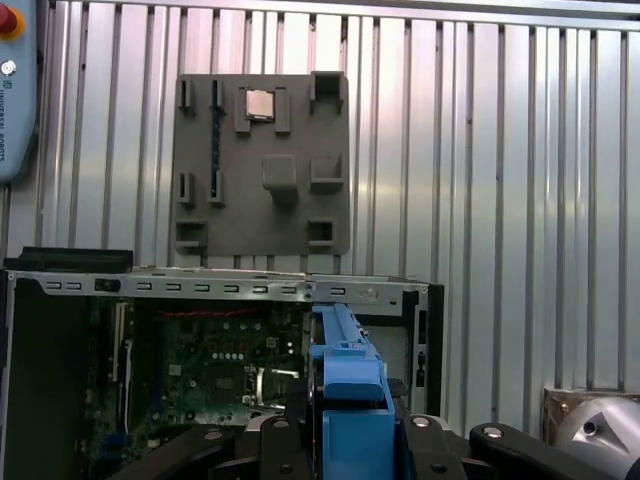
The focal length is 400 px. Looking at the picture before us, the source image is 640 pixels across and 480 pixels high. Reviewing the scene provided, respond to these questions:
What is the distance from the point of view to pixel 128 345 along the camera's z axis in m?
0.389

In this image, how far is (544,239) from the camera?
0.491 meters

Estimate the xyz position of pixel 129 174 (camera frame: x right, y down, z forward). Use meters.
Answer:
(-0.228, -0.085, 0.478)

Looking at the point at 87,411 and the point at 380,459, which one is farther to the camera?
the point at 87,411

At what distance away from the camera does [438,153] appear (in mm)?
493

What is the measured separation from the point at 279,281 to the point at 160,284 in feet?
0.296

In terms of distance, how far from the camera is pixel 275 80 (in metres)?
0.477

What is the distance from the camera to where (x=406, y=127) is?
0.493 meters

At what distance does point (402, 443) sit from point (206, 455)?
5.4 centimetres

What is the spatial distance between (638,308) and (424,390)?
36.8 cm

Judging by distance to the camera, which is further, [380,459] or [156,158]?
[156,158]

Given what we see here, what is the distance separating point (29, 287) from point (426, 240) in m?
0.406

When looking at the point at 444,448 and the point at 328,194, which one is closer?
the point at 444,448

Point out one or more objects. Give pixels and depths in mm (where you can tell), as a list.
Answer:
- small chip (261, 103): 467 mm
- grey tray (262, 191)

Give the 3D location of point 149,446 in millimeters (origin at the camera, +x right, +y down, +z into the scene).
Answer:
(-187, 225, 437)

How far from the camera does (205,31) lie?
487mm

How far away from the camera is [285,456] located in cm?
9.6

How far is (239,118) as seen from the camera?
466 mm
